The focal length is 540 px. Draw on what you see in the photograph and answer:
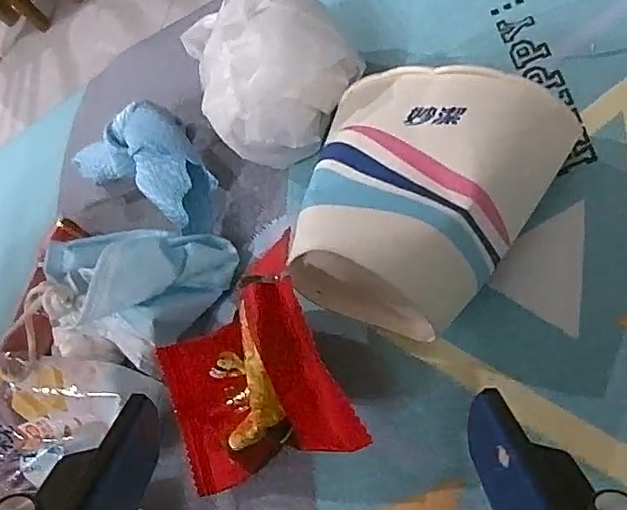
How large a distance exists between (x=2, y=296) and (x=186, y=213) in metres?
0.201

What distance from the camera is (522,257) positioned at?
169mm

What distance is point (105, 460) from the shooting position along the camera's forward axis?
0.090 m

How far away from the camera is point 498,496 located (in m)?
0.097

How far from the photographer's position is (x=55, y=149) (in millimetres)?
357

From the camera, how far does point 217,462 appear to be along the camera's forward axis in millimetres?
176

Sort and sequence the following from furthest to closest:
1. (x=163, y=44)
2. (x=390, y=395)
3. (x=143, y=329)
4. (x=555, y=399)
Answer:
(x=163, y=44)
(x=143, y=329)
(x=390, y=395)
(x=555, y=399)

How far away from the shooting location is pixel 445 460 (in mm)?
157

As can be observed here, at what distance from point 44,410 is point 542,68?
253 millimetres

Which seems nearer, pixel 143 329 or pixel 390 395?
pixel 390 395

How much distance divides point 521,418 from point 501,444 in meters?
0.060

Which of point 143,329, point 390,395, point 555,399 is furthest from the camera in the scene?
point 143,329

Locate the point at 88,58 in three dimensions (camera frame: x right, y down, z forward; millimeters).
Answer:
(-538, -468, 1139)

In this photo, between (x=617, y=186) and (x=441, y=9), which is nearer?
(x=617, y=186)

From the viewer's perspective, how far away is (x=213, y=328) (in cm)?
21.8

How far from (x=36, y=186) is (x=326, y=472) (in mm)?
303

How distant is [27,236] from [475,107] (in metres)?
0.307

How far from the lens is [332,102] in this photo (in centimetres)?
20.0

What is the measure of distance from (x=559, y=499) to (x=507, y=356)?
0.087 meters

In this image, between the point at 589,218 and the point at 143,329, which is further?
the point at 143,329

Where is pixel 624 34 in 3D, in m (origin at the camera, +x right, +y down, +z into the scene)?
(0.124, -0.089, 0.175)

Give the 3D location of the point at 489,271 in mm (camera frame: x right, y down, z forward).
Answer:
(54, 5, 158)

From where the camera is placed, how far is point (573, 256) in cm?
16.0
